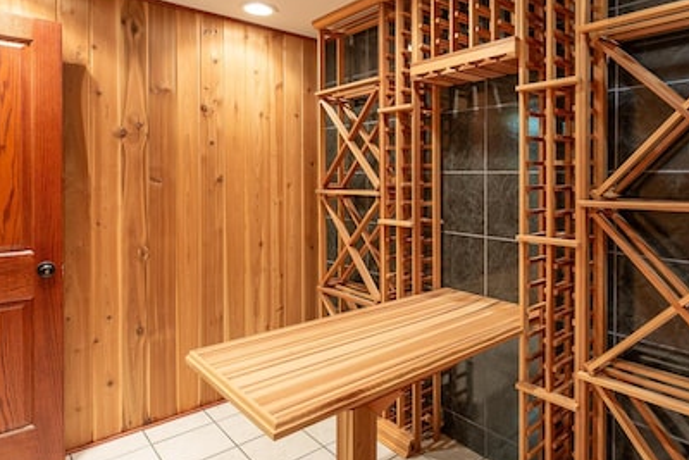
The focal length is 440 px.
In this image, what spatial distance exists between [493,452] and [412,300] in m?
0.96

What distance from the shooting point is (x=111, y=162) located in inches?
110

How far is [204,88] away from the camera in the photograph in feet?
9.83

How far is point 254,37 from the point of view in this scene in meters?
3.12

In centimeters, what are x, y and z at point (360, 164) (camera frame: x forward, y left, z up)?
(280, -13, 43)

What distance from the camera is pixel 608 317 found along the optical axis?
1.74 meters

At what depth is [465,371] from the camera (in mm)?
2475

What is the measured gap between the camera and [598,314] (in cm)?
168

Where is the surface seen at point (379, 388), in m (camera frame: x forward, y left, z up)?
(1.34, -0.12, -0.46)

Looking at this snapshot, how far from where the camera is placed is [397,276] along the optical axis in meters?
2.49

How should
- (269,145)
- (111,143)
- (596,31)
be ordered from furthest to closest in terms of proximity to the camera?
(269,145) > (111,143) > (596,31)

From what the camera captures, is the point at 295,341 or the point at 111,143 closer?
the point at 295,341

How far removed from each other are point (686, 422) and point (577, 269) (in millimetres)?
728

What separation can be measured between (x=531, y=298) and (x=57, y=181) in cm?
246

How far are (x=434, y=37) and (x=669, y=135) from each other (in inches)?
46.8

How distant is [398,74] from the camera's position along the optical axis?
2.35 m

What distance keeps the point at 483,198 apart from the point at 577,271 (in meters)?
0.75

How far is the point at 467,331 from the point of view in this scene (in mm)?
1744

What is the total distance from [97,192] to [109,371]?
3.43ft

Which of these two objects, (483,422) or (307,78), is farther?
(307,78)

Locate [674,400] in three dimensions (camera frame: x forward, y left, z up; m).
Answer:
(1.41, -1.16, -0.60)

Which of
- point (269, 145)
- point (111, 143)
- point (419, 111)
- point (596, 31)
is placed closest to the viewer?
point (596, 31)
